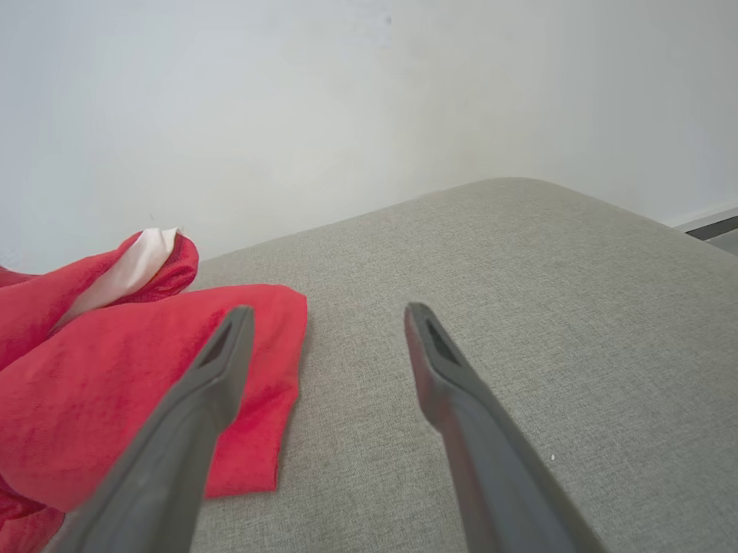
**Question:** Distance of the garment at (81, 384) from the lens, in metres?
**Answer:** Approx. 0.165m

**Question:** Distance of the surface at (225, 95) from the lens, in metres?
**Answer:** Approx. 0.515m

**Question:** Distance of the surface at (340, 42) from the lens, in metres?
**Answer:** Approx. 0.522m

**Question:** Distance of the surface at (207, 379) from the lens, in metres?
**Answer:** Approx. 0.076m

**Question:** Distance of the surface at (636, 141) from the lens, in metres?
**Answer:** Approx. 0.671m

**Question:** Distance of the surface at (270, 151) from the lens, in metres?
**Answer:** Approx. 0.556m

**Question:** what is distance of the surface at (297, 440) to the camera
(in metres)
**Answer:** Approx. 0.191m

**Question:** Work out how far the garment at (81, 384) is from the surface at (636, 141). (in metres)
**Answer:** Approx. 0.828m

